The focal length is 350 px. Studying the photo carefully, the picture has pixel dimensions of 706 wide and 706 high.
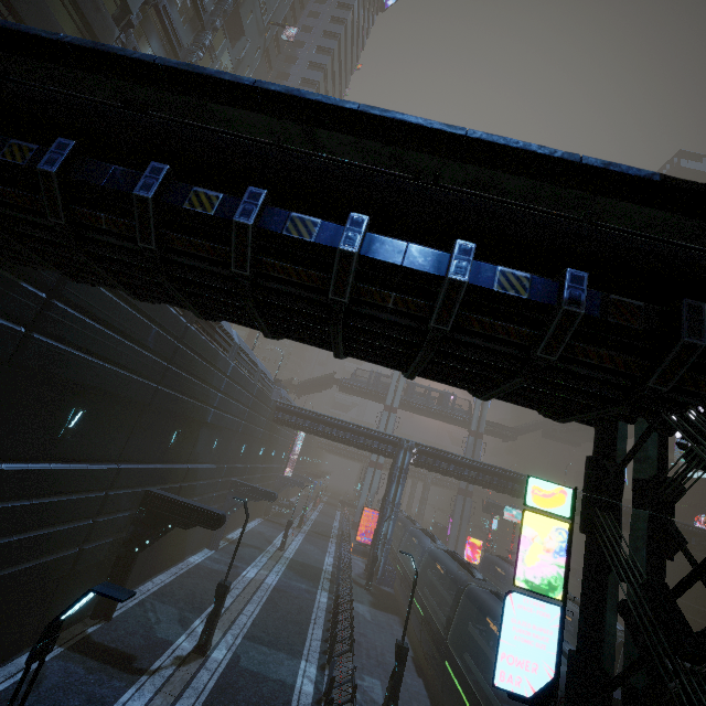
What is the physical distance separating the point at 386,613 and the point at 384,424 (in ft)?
109

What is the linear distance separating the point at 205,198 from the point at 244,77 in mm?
1428

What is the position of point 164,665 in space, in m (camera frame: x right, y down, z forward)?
(-6.69, 11.13, 12.56)

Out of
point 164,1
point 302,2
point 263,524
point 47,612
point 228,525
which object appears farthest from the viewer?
point 302,2

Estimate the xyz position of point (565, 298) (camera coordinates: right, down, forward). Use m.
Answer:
(2.43, -0.62, 4.04)

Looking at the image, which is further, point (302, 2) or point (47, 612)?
point (302, 2)

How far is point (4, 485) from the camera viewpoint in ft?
29.0

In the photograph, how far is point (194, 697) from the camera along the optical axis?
11539 mm

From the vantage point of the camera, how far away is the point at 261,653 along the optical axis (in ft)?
49.4

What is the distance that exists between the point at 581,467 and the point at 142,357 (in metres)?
84.3

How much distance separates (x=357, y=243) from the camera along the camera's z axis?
4215mm

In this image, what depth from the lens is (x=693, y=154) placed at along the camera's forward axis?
70000 mm

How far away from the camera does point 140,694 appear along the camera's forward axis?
36.1ft

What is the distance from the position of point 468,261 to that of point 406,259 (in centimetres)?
72

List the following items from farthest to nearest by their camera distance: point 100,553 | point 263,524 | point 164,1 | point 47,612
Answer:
point 263,524, point 164,1, point 100,553, point 47,612

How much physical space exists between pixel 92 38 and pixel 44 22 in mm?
2752

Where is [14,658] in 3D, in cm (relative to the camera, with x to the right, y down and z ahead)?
(-1044, 942, 1090)

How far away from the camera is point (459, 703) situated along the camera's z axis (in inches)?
539

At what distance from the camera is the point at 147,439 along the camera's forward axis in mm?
14711

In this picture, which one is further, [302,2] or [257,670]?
[302,2]

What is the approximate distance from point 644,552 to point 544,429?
64.0 metres

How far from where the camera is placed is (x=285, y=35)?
44938 mm

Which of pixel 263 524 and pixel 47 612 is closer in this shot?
pixel 47 612
